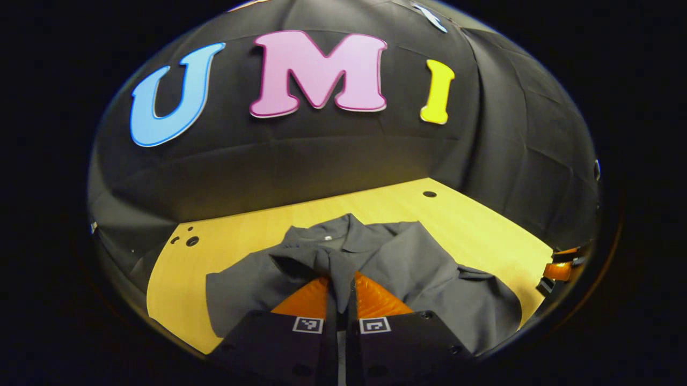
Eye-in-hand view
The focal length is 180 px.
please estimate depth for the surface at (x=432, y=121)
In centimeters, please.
49.2 cm.
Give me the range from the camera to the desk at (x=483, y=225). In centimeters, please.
39.1 cm.
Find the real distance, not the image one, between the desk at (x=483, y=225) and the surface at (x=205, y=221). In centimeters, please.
90.8 cm.
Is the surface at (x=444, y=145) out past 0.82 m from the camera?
No.
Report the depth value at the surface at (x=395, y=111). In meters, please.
0.434 m.
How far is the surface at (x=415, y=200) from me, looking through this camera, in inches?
21.0 in.
